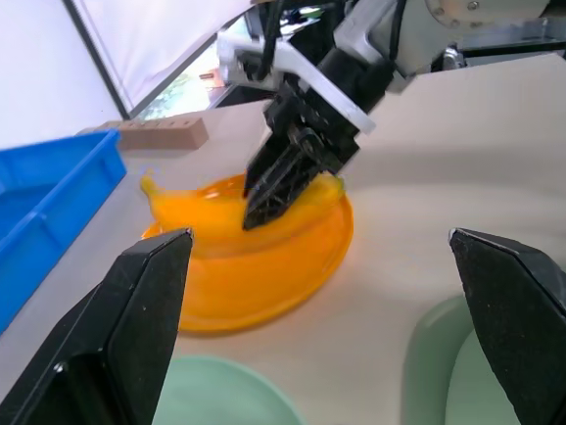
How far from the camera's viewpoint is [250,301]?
281 mm

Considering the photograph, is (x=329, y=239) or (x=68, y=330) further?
(x=329, y=239)

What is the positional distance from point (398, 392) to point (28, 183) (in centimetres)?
59.0

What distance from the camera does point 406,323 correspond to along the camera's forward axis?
0.793 ft

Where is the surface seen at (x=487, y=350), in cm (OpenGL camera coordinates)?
(4.6, -3.1, -8.4)

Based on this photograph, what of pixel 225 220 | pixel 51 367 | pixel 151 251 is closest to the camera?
pixel 51 367

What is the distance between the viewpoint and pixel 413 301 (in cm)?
25.4

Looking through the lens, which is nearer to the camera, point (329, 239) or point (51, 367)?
point (51, 367)

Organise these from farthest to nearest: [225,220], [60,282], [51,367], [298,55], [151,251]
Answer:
[60,282] > [225,220] > [298,55] > [151,251] > [51,367]

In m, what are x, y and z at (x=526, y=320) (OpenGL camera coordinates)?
(0.046, -0.020, -0.071)

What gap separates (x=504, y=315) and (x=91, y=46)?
124.1cm

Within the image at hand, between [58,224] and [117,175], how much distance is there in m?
0.124

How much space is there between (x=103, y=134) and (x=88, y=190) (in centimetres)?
10.9

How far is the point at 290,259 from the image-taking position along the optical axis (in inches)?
11.96

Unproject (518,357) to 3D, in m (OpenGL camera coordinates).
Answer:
(0.046, -0.028, -0.072)

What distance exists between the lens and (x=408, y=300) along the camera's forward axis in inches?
10.06

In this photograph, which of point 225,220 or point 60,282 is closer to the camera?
point 225,220

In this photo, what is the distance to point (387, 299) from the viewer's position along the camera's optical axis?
261mm

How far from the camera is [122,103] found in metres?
1.158

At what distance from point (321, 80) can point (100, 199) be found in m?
0.347

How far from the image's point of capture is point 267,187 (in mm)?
278

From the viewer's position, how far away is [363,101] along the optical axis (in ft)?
0.826

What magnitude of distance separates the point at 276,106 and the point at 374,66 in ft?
0.219
